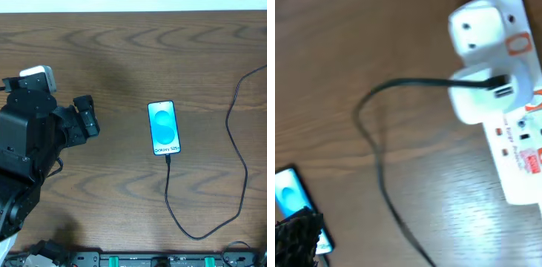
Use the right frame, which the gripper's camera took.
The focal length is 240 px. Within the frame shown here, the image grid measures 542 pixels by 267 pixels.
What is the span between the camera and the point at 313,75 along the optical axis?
0.352 m

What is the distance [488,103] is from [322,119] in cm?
25.3

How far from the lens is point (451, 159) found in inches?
11.53

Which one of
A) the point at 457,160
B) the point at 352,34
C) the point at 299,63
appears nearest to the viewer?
the point at 457,160

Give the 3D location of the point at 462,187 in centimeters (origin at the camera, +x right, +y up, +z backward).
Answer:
(6.7, -6.7, -29.5)

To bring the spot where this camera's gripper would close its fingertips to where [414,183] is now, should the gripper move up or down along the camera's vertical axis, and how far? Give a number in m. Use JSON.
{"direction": "down", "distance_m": 0.033}

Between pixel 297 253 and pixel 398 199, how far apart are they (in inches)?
10.19

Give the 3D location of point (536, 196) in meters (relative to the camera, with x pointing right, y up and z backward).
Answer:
(0.131, -0.064, -0.236)

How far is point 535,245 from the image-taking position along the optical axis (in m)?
0.274

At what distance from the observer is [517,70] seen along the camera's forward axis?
0.618 feet

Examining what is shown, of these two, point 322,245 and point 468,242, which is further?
point 322,245

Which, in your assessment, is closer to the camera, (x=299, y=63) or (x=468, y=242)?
(x=468, y=242)

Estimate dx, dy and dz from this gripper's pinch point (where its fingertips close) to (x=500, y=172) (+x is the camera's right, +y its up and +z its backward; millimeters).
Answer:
(90, -7, -151)

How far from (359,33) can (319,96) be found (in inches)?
4.36

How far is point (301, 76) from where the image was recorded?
1.186ft

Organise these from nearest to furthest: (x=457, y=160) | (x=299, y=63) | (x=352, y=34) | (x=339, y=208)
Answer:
(x=457, y=160)
(x=352, y=34)
(x=299, y=63)
(x=339, y=208)

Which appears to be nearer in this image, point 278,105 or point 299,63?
point 299,63

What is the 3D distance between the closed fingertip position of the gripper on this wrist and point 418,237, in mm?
271

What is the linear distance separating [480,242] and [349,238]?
214mm

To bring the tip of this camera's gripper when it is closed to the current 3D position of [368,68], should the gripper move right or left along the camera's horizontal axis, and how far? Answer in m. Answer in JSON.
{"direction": "left", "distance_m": 0.057}

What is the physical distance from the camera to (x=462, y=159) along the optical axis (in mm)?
287

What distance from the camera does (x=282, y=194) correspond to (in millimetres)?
430

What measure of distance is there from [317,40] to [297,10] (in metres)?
0.049

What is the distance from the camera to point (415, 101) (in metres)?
0.296

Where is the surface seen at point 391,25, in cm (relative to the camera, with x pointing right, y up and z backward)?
(-2.0, 12.8, -28.6)

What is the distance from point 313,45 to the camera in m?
0.340

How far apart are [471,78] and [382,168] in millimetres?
189
